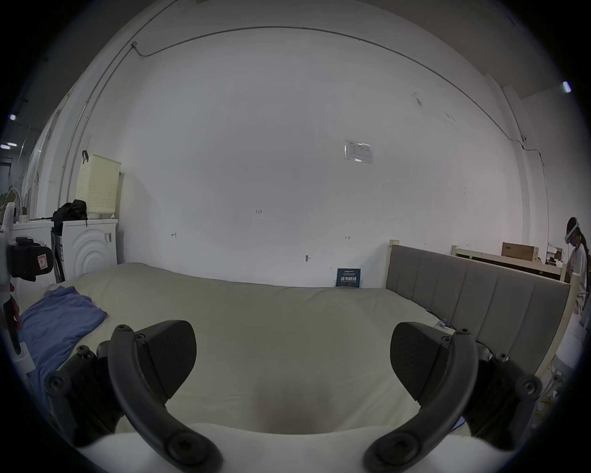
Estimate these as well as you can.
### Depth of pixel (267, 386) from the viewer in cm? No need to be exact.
31 cm.

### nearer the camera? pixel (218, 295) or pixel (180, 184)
Pixel (218, 295).

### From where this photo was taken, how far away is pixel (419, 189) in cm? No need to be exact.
117 cm.

